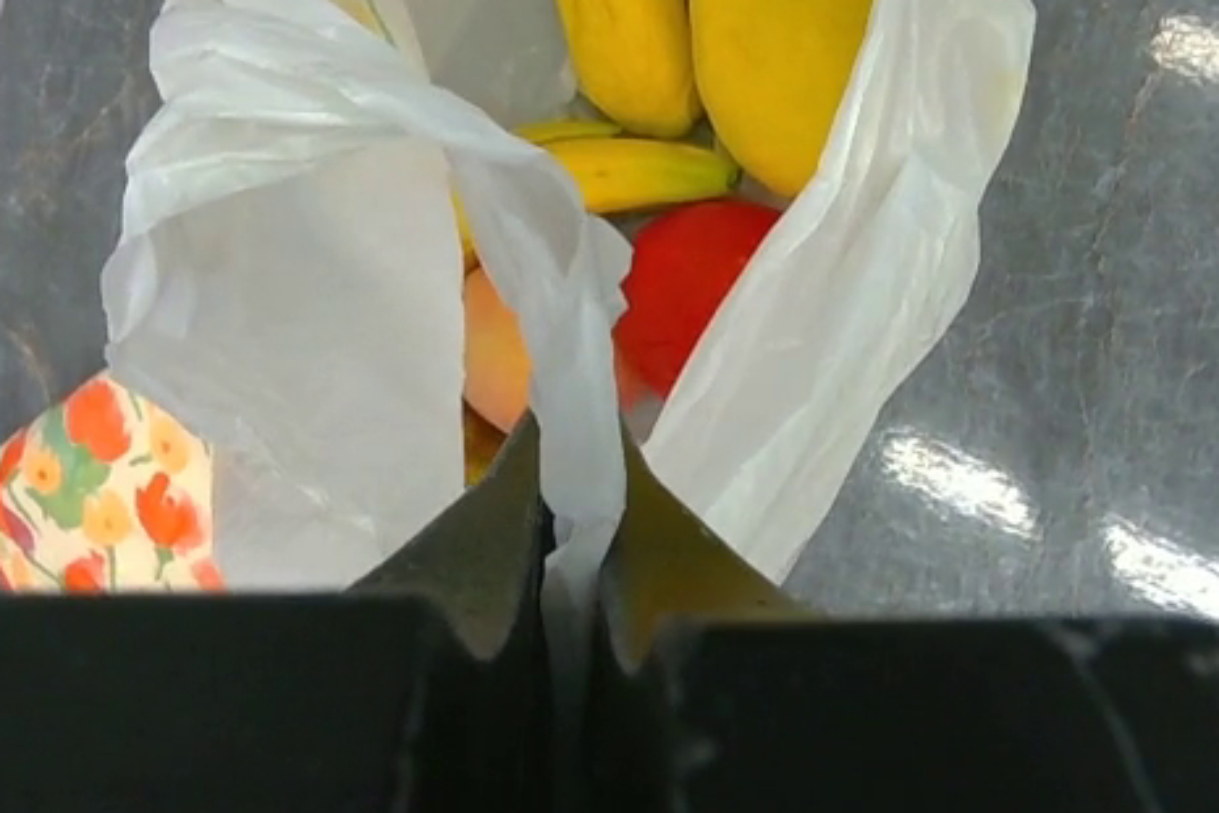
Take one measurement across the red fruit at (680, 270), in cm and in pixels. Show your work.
Real size ~ 6.2 cm
Edge pixels: (625, 358), (724, 200)
Apparent size = sqrt((724 - 625)**2 + (358 - 200)**2) = 186 px
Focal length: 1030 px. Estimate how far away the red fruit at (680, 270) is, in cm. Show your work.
Depth = focal length * real size / apparent size = 1030 * 6.2 / 186 = 34.3 cm
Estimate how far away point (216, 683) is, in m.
0.032
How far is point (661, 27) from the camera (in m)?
0.361
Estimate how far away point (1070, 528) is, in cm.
37.2
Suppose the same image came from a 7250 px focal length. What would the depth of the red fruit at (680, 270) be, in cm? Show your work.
Depth = focal length * real size / apparent size = 7250 * 6.2 / 186 = 241.7 cm
